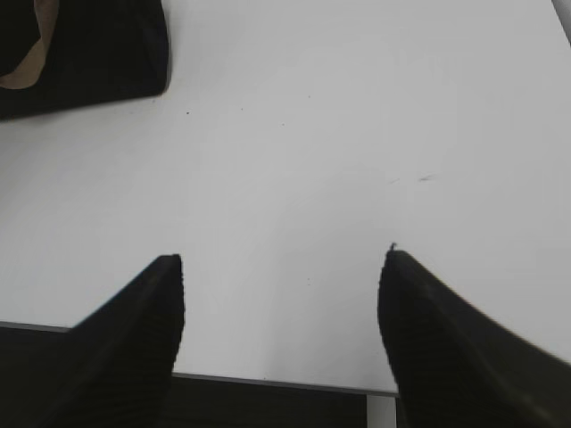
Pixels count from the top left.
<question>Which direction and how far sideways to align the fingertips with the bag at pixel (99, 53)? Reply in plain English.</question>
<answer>Centering the tool tip on the bag at pixel (99, 53) calls for a sideways translation of 6.3 inches to the left.</answer>
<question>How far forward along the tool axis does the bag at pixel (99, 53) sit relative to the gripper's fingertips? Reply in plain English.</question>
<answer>Depth-wise, along the approach, the bag at pixel (99, 53) lies in front of the fingers by 12.6 inches.</answer>
